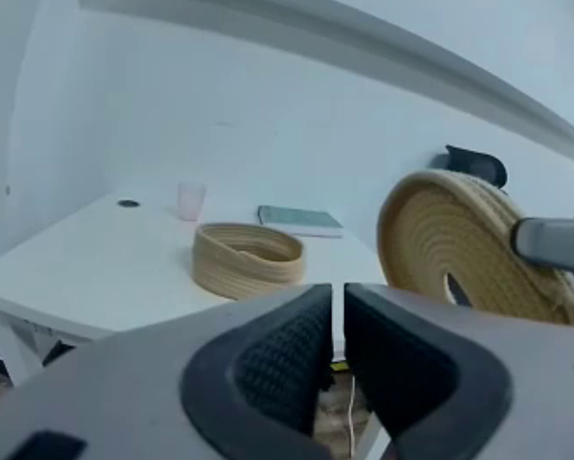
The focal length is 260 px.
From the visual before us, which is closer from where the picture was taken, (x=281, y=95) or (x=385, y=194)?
(x=281, y=95)

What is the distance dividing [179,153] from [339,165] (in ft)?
1.840

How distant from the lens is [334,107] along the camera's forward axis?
0.865m

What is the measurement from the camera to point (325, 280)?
1.926 ft

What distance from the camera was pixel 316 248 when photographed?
74.4 centimetres

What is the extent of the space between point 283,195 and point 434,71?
841mm

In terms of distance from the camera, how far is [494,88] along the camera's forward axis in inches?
35.38

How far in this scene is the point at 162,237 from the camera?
63.5 cm

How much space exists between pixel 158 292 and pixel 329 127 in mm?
736

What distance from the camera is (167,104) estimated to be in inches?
30.40

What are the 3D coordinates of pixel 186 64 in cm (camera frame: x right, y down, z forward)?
(-34.7, -51.0, 73.4)

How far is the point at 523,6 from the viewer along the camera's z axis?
0.667m

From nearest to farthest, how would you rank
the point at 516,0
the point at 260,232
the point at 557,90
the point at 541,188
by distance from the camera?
the point at 260,232 → the point at 516,0 → the point at 557,90 → the point at 541,188

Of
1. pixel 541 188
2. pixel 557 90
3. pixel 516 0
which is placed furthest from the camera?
pixel 541 188

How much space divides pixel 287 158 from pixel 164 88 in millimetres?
475

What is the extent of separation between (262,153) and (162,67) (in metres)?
0.441

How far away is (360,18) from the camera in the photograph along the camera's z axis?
0.657m

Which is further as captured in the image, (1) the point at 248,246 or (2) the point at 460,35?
(2) the point at 460,35

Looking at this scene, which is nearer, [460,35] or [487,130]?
[460,35]

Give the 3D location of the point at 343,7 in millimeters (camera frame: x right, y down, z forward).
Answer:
(156, -684, 618)

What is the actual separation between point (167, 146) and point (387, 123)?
0.807m

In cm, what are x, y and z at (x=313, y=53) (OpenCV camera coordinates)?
(7.6, -60.9, 78.2)

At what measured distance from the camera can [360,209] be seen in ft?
3.355
